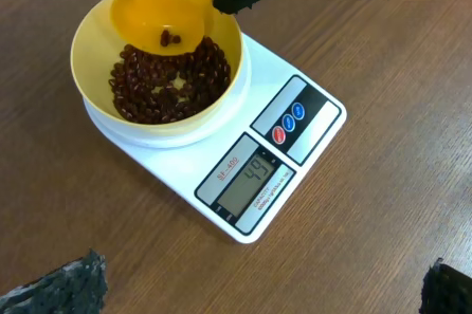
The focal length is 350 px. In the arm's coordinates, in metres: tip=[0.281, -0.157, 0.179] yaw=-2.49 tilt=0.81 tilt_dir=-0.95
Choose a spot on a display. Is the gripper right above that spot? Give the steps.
Display: at (249, 182)
Where the gripper would land: (260, 283)
Offset right in the image ≈ -0.011 m
Offset up in the image ≈ 0.078 m
Image right, in the arm's axes = (cos(yaw), sin(yaw)) = (cos(-2.49), sin(-2.49)) = (-0.795, -0.606)
Image up, in the arm's axes = (-sin(yaw), cos(yaw)) = (0.606, -0.795)
Move = offset right * image right + offset up * image up = -0.011 * (-0.795, -0.606) + 0.078 * (0.606, -0.795) = (0.056, -0.055) m
New position = tip + move = (0.281, -0.157) + (0.056, -0.055) = (0.337, -0.212) m
Distance to move = sqrt(0.056^2 + (-0.055)^2) = 0.078 m
Lined up (within 0.02 m)? 0.078 >= 0.02, so no
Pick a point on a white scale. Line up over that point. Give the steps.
White scale: at (234, 166)
Where the gripper would land: (260, 283)
Offset right in the image ≈ -0.023 m
Offset up in the image ≈ 0.090 m
Image right, in the arm's axes = (cos(yaw), sin(yaw)) = (cos(-2.49), sin(-2.49)) = (-0.795, -0.606)
Image up, in the arm's axes = (-sin(yaw), cos(yaw)) = (0.606, -0.795)
Move = offset right * image right + offset up * image up = -0.023 * (-0.795, -0.606) + 0.090 * (0.606, -0.795) = (0.073, -0.058) m
New position = tip + move = (0.281, -0.157) + (0.073, -0.058) = (0.354, -0.215) m
Distance to move = sqrt(0.073^2 + (-0.058)^2) = 0.093 m
Lined up to begin with (within 0.02 m)? 0.093 >= 0.02, so no
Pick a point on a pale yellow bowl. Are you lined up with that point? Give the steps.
Pale yellow bowl: at (97, 44)
Where the gripper would land: (260, 283)
Offset right in the image ≈ -0.129 m
Offset up in the image ≈ 0.172 m
Image right, in the arm's axes = (cos(yaw), sin(yaw)) = (cos(-2.49), sin(-2.49)) = (-0.795, -0.606)
Image up, in the arm's axes = (-sin(yaw), cos(yaw)) = (0.606, -0.795)
Move = offset right * image right + offset up * image up = -0.129 * (-0.795, -0.606) + 0.172 * (0.606, -0.795) = (0.207, -0.059) m
New position = tip + move = (0.281, -0.157) + (0.207, -0.059) = (0.488, -0.216) m
Distance to move = sqrt(0.207^2 + (-0.059)^2) = 0.215 m
Lined up (within 0.02 m)? 0.215 >= 0.02, so no
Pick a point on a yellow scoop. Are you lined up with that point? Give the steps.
Yellow scoop: at (159, 4)
Where the gripper would land: (260, 283)
Offset right in the image ≈ -0.076 m
Offset up in the image ≈ 0.186 m
Image right, in the arm's axes = (cos(yaw), sin(yaw)) = (cos(-2.49), sin(-2.49)) = (-0.795, -0.606)
Image up, in the arm's axes = (-sin(yaw), cos(yaw)) = (0.606, -0.795)
Move = offset right * image right + offset up * image up = -0.076 * (-0.795, -0.606) + 0.186 * (0.606, -0.795) = (0.173, -0.102) m
New position = tip + move = (0.281, -0.157) + (0.173, -0.102) = (0.454, -0.259) m
Distance to move = sqrt(0.173^2 + (-0.102)^2) = 0.201 m
Lined up (within 0.02 m)? 0.201 >= 0.02, so no
